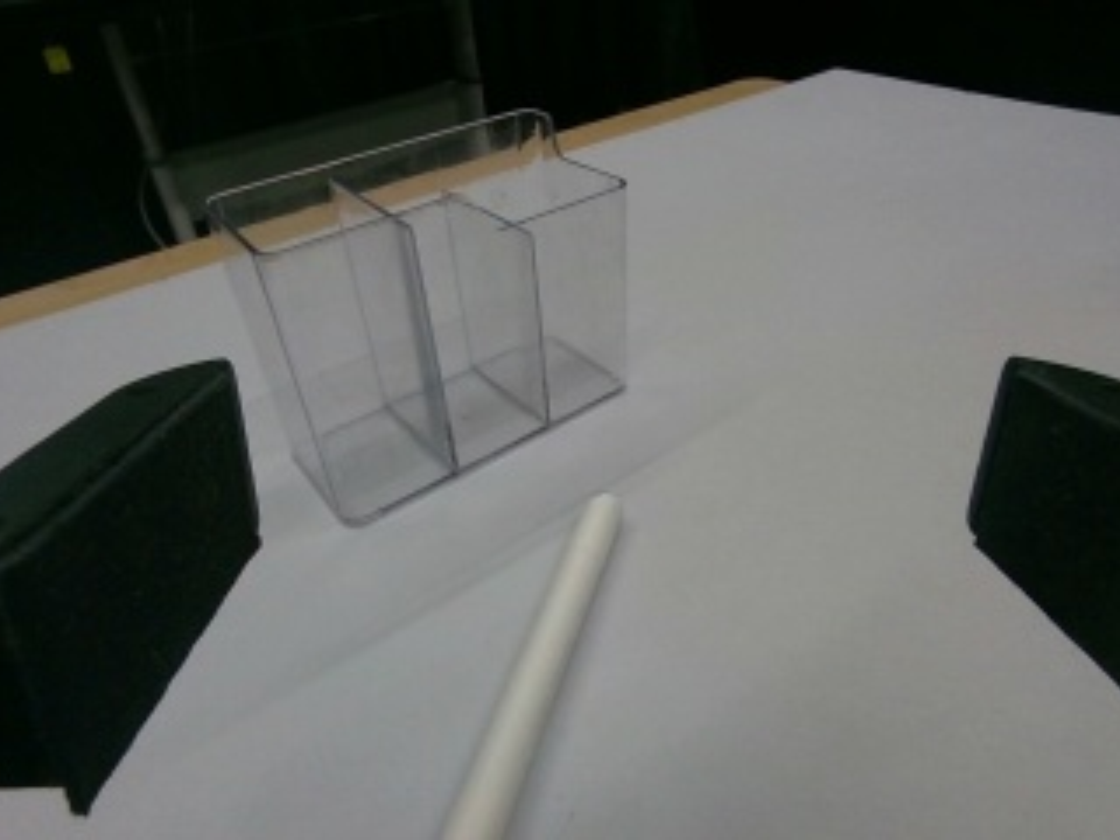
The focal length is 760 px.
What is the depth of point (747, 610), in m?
0.223
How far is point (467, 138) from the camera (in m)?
0.282
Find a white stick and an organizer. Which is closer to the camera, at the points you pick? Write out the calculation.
White stick: at (502, 796), depth ≈ 17.9 cm
Organizer: at (428, 253), depth ≈ 22.6 cm
Depths: 17.9 < 22.6
Closer: white stick
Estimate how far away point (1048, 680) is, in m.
0.197
